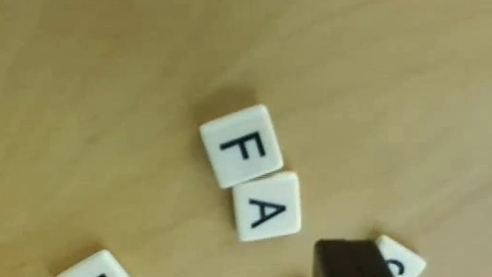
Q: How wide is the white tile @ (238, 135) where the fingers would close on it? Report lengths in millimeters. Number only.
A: 19
